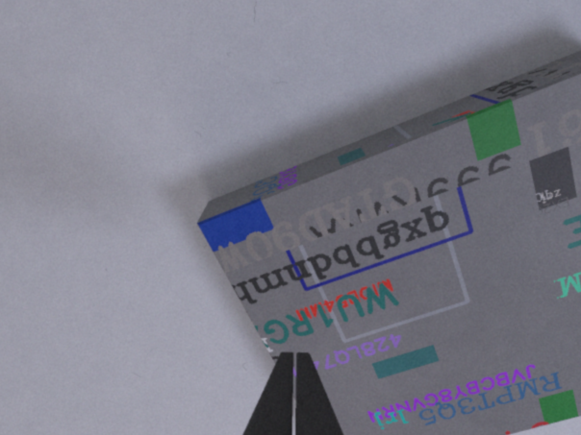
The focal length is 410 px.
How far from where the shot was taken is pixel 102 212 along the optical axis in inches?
6.54

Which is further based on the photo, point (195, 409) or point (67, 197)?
point (195, 409)

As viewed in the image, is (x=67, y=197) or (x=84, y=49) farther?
(x=67, y=197)

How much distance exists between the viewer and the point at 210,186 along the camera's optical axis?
0.161 metres

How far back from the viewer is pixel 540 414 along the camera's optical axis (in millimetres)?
175

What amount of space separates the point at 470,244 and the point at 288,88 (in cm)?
8.4

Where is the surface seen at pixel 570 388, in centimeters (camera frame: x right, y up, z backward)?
(11.5, -7.0, -17.0)

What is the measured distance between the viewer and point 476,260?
0.482 ft

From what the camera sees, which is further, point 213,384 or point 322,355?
point 213,384

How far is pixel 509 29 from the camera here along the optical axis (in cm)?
13.8

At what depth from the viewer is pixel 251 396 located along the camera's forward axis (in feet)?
0.670

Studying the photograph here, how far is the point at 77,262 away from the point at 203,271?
2.12 inches

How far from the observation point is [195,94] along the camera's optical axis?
14.8 centimetres

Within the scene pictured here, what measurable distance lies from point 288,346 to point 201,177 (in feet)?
0.245

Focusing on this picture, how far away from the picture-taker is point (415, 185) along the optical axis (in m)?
0.136

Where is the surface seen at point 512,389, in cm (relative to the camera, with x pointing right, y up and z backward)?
(9.1, -7.1, -17.0)

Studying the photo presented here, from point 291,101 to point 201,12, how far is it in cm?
4.2
